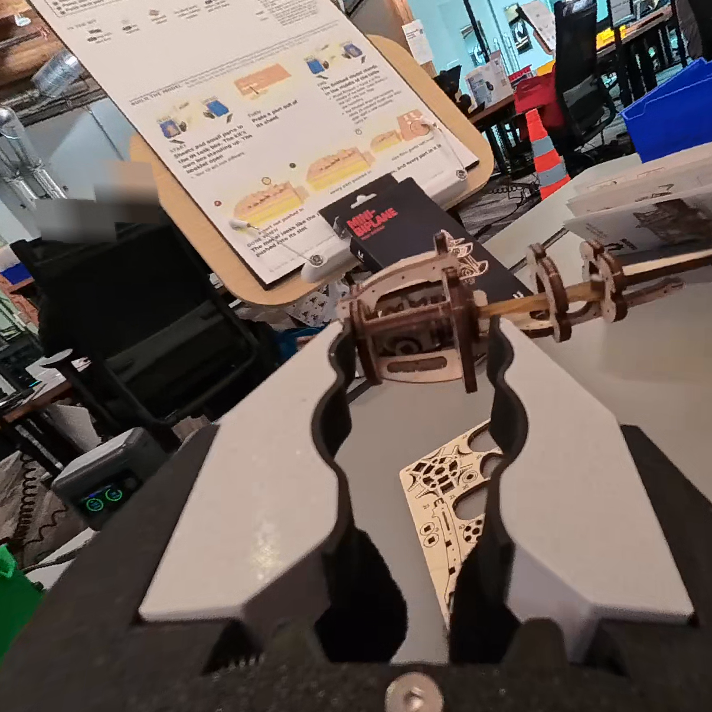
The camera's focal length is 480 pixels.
Would pixel (420, 572) be farther from the viewpoint than pixel (564, 56)? Answer yes or no. Answer: No
Would pixel (35, 161) be farther from the viewpoint than pixel (443, 406)? Answer yes or no. Answer: Yes
Would pixel (698, 555) be farther from the viewpoint than pixel (270, 213)? Answer yes or no. Answer: No
Depth of pixel (316, 285) from the viewer? Roughly is fine. Reply in plain English. Answer: Somewhere near 47 cm.
